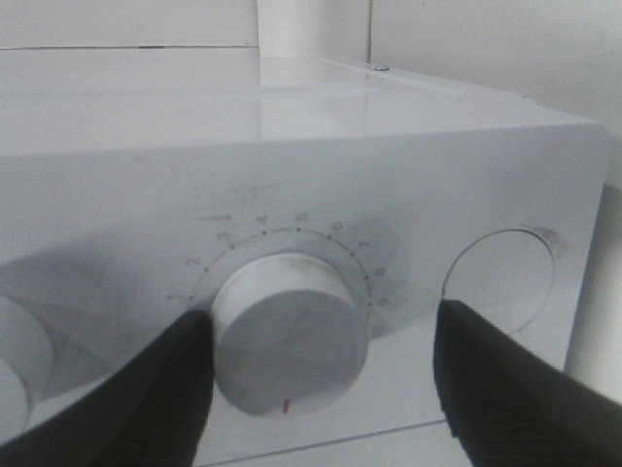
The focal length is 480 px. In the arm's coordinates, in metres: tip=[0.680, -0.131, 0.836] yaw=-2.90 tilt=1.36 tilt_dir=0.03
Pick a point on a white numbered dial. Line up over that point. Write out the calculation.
White numbered dial: pixel (287, 331)
Spot straight below the gripper: (312, 342)
Offset right in the image: about 0.008 m (measured in the arm's xy plane; from this camera angle, the point appears left of the landing spot)
Offset up in the image: about 0.006 m
Image right, in the arm's axes = (cos(yaw), sin(yaw)) = (cos(-2.90), sin(-2.90)) = (-0.971, -0.239)
Image up, in the arm's axes = (-sin(yaw), cos(yaw)) = (0.239, -0.971)
Move = offset right * image right + offset up * image up = 0.008 * (-0.971, -0.239) + 0.006 * (0.239, -0.971) = (-0.006, -0.008) m
New position = tip + move = (0.680, -0.131) + (-0.006, -0.008) = (0.674, -0.139) m
Distance to move = sqrt((-0.006)^2 + (-0.008)^2) = 0.010 m
Already lined up (within 0.02 m)? 0.010 < 0.02, so yes
